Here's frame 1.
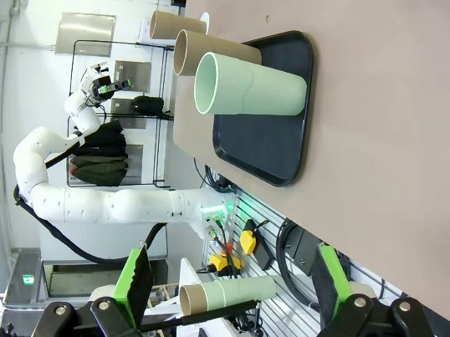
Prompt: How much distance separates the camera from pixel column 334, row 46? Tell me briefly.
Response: Its depth is about 395 mm.

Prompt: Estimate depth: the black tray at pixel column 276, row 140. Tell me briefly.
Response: It's 531 mm away.

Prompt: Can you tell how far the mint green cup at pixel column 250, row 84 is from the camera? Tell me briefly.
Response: The depth is 396 mm.

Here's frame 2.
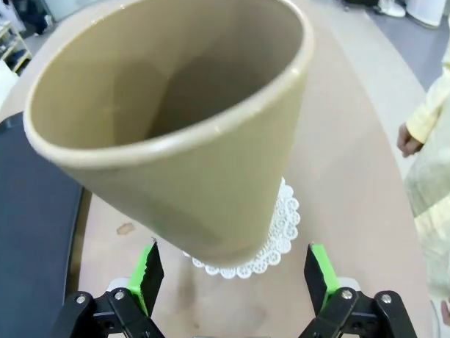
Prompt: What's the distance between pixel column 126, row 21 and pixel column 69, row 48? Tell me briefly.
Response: My estimate is 27 mm.

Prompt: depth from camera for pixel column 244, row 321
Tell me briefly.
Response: Estimated at 160 mm.

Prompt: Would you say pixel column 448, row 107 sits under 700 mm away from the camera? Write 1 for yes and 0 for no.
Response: 1

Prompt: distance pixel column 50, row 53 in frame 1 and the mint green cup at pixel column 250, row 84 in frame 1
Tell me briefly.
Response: It's about 4263 mm.

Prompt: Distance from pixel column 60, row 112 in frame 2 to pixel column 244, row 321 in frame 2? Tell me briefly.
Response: Just about 164 mm.

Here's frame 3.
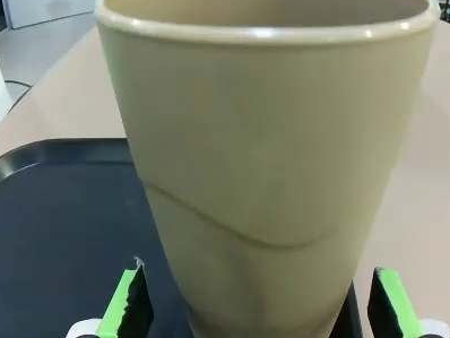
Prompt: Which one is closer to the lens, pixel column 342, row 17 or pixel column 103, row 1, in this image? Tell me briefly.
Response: The closer one is pixel column 103, row 1.

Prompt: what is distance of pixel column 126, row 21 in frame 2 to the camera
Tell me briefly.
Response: About 94 mm from the camera.

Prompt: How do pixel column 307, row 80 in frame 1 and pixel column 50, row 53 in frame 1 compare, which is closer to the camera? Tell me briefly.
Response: That's pixel column 307, row 80 in frame 1.

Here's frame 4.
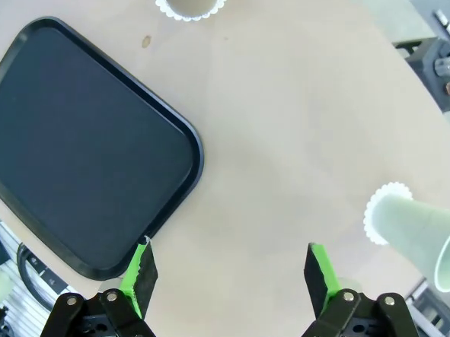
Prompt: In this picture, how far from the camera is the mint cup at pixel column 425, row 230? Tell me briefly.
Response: 240 mm from the camera.

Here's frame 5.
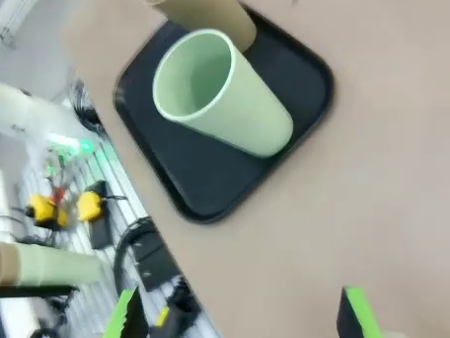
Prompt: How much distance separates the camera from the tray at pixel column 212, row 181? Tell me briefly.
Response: Depth: 461 mm.

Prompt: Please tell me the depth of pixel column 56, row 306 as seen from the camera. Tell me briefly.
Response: 774 mm.

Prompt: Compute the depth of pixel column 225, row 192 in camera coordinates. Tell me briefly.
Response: That's 446 mm.

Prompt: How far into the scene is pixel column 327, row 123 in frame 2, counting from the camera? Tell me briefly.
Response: 237 mm from the camera.

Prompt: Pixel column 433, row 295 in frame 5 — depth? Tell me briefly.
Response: It's about 296 mm away.

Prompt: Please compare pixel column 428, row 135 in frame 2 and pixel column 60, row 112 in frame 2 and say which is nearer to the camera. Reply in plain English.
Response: Pixel column 60, row 112 in frame 2, by the look of it.

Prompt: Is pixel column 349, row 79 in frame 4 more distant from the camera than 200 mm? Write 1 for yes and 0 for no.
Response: 1

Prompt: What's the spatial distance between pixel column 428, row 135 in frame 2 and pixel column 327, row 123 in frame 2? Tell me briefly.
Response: About 302 mm, straight-line.

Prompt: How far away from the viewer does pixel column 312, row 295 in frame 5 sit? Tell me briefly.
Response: About 361 mm.

